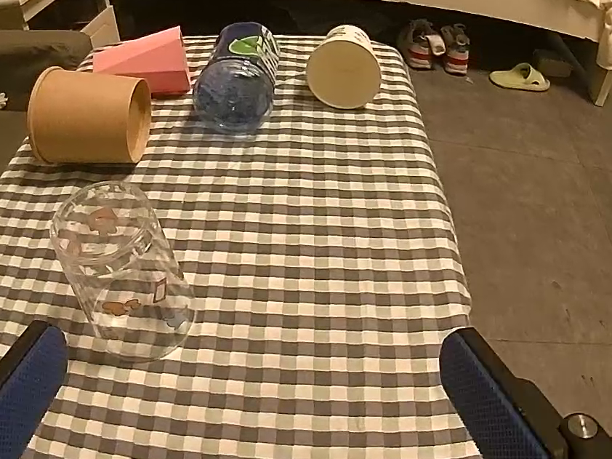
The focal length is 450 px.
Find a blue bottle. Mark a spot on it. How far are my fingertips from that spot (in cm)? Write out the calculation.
Where the fingertips would meet: pixel (260, 321), depth ≈ 12.9 cm
Blue bottle: pixel (233, 94), depth ≈ 38.0 cm
Ahead = object depth - fingertip depth = 38.0 - 12.9 = 25.1 cm
Right of the fingertips ≈ -2.1 cm
Down from the fingertips ≈ -12.5 cm
Total distance = sqrt(ahead^2 + right^2 + down^2) = sqrt(25.1^2 + (-2.1)^2 + (-12.5)^2) = 28.1 cm
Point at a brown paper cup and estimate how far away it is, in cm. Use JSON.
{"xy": [83, 117], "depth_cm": 33.4}
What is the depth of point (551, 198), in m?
1.006
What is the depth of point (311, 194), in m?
0.350
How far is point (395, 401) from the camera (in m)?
0.232
